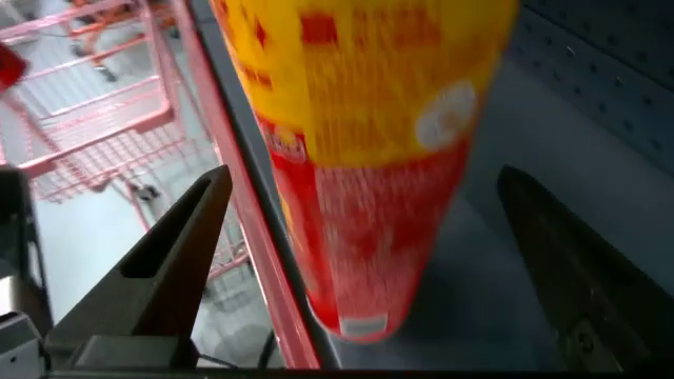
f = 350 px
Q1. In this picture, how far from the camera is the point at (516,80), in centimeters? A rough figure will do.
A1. 35 centimeters

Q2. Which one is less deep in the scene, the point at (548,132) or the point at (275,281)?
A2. the point at (275,281)

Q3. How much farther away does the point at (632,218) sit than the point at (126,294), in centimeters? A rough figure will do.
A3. 18 centimeters

